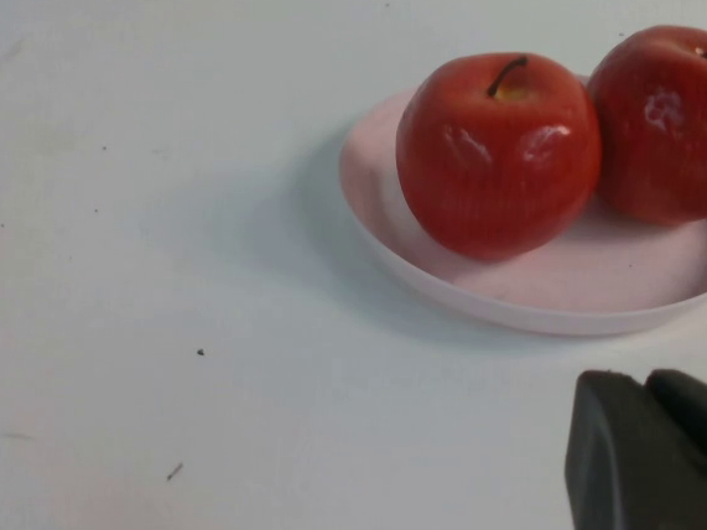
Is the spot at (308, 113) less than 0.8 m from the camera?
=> yes
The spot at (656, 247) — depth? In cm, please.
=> 32.1 cm
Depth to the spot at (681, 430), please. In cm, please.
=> 9.3 cm
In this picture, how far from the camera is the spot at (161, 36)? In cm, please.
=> 48.1 cm
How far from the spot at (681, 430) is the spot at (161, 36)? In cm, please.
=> 45.3 cm
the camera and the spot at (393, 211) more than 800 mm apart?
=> no
